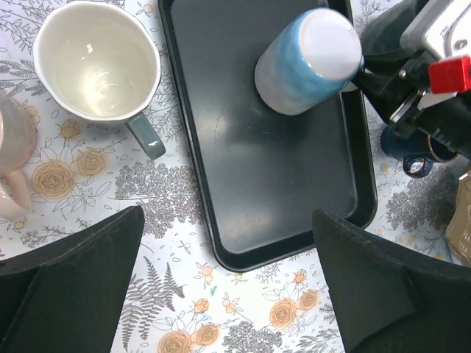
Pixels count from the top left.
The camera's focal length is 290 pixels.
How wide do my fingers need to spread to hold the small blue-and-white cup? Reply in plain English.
From the image, the width of the small blue-and-white cup is estimated at 82 mm.
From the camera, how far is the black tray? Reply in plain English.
The black tray sits 368 mm from the camera.
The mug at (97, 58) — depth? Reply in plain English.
The estimated depth of the mug at (97, 58) from the camera is 265 mm.
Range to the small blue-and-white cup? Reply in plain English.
The range from the camera to the small blue-and-white cup is 270 mm.
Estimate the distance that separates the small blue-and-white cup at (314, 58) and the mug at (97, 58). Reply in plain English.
The small blue-and-white cup at (314, 58) and the mug at (97, 58) sit about 203 mm from each other.
